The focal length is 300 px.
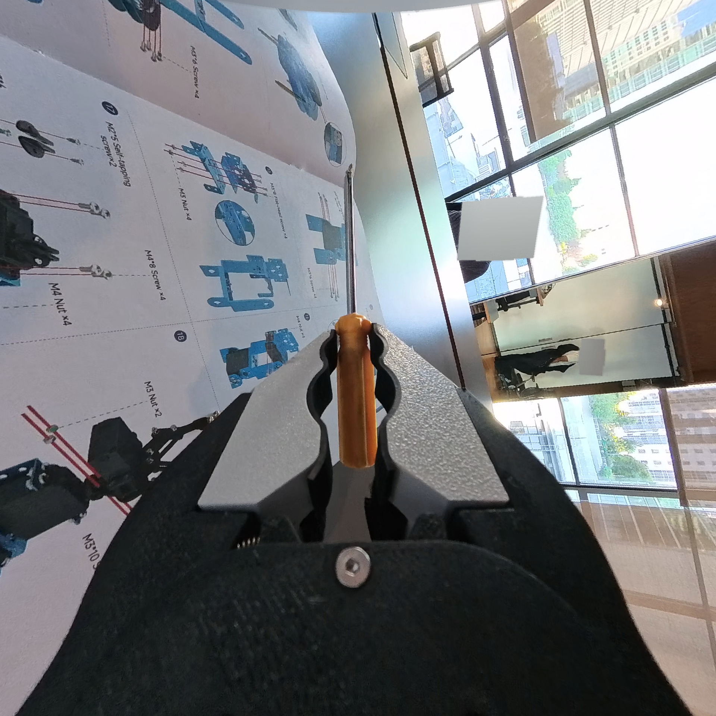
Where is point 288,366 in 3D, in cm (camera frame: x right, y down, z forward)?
(-2.5, 0.3, 10.7)

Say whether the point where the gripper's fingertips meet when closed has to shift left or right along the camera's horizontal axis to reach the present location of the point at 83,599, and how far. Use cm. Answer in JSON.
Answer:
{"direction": "left", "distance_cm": 4.4}

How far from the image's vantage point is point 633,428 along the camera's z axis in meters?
2.840

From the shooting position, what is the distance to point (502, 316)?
10.907ft

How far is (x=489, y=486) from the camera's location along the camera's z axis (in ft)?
0.219

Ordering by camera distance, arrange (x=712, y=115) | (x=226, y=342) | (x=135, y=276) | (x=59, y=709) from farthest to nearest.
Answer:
(x=712, y=115) → (x=226, y=342) → (x=135, y=276) → (x=59, y=709)

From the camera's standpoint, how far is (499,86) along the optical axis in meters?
2.911

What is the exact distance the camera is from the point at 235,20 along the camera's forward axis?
0.574 feet

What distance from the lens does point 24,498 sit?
0.289 ft

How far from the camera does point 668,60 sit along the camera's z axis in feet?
7.554

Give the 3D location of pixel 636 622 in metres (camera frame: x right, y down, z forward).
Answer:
(2.762, 2.622, 2.977)

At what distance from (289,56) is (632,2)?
13.106ft

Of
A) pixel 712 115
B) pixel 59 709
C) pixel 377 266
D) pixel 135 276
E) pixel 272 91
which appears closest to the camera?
pixel 59 709

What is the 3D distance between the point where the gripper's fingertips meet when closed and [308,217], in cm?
11.8

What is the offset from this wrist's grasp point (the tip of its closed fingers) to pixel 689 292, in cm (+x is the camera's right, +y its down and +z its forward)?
(249.5, -47.9, 210.5)

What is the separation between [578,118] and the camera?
104.20 inches

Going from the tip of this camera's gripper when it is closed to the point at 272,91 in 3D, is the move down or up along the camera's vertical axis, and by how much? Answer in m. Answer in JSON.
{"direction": "up", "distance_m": 0.157}

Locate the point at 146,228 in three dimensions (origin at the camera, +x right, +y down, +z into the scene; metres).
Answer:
(-0.090, -0.055, 0.128)

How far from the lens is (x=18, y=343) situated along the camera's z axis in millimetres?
93

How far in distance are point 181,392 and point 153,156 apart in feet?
0.350

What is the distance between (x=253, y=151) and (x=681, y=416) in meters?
3.685

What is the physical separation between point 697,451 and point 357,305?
372.9cm

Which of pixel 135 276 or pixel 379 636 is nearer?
pixel 379 636

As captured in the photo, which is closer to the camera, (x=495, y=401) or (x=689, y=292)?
(x=689, y=292)

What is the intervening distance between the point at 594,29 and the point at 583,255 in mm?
1800

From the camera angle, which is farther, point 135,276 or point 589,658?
point 135,276

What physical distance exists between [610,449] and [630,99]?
10.095ft
